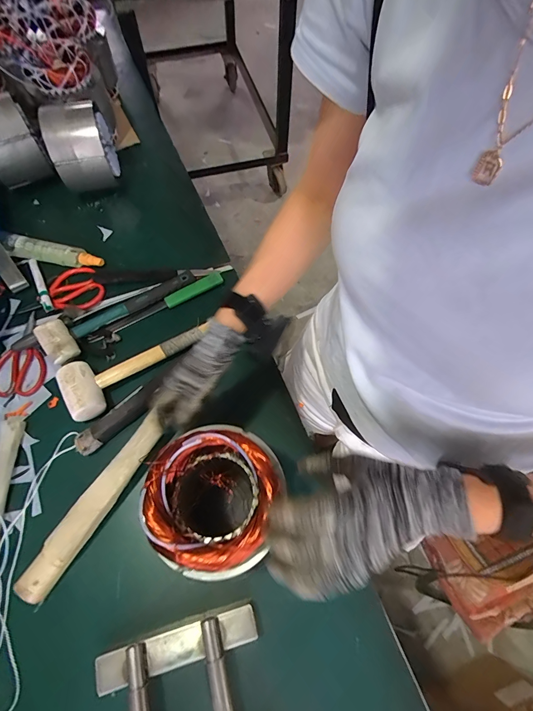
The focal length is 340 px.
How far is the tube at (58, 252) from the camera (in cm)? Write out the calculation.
Opposite edges: (0, 241), (105, 262)
True size ≈ 21.4 cm
Size in pixels = √((105 − 0)² + (262 − 241)²) = 107 px
Distance from the camera = focal length × true size ÷ size in pixels = 340 × 21.4 ÷ 107 = 68.0 cm
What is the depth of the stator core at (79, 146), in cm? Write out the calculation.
Opposite edges: (67, 103), (93, 192)
True size ≈ 19.7 cm
Size in pixels = √((93 − 67)² + (192 − 103)²) = 93 px
Distance from the camera = focal length × true size ÷ size in pixels = 340 × 19.7 ÷ 93 = 72.0 cm
